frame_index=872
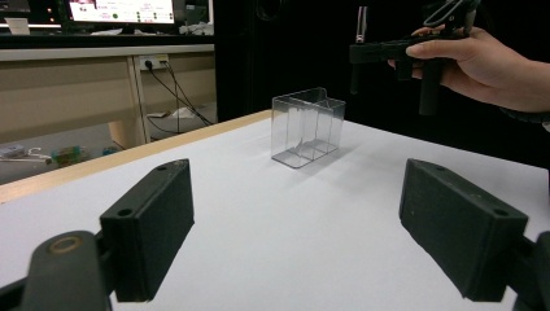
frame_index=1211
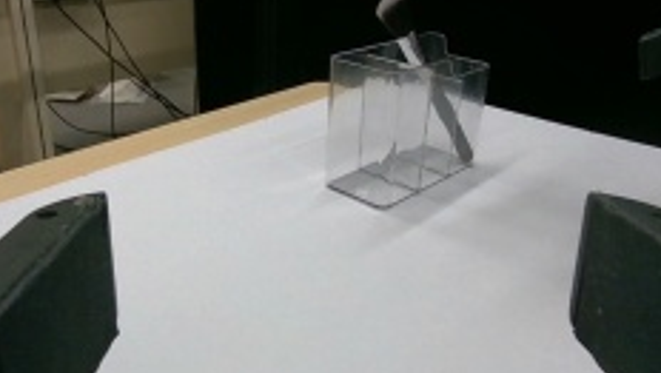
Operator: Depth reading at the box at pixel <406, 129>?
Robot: 43.5 cm
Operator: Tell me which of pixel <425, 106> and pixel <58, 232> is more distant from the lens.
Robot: pixel <425, 106>
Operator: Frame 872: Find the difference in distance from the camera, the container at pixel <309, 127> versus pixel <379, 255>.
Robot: 14.5 cm
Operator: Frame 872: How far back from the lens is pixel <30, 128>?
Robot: 127.1 cm
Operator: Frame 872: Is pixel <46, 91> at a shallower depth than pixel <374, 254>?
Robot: no
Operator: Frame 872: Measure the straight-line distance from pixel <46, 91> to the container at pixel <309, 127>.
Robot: 139.1 cm
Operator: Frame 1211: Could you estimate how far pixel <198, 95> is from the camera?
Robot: 165.9 cm
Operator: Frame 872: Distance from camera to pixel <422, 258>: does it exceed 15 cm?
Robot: yes
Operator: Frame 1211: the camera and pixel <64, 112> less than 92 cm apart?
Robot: no
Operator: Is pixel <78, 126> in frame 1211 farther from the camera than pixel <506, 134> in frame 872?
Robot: yes
